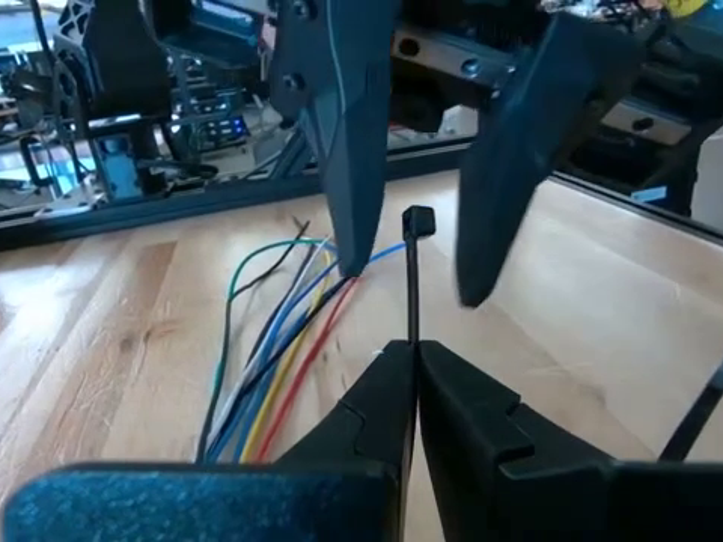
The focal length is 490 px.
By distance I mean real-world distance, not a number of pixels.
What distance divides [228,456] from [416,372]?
110 millimetres

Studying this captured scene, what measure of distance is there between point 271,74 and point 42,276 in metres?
0.30

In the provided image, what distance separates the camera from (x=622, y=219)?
1.068 feet

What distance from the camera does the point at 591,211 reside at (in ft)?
1.13

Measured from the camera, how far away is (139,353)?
24.4 centimetres

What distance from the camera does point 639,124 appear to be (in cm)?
16.2

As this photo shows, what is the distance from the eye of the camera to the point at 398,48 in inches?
5.90

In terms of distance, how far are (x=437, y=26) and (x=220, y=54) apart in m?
0.08

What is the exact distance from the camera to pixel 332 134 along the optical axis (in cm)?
12.4

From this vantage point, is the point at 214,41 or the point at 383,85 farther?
the point at 214,41

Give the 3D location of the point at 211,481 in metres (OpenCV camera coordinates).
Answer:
(-0.011, 0.015, 0.034)

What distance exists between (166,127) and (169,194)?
63 millimetres

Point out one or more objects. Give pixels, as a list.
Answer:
- cables [259, 359]

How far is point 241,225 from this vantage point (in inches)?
16.50

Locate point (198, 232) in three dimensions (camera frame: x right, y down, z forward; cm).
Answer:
(-13.9, -3.3, 41.6)

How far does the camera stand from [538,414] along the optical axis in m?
0.07

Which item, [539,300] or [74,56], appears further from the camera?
[74,56]

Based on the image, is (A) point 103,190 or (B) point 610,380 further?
(A) point 103,190
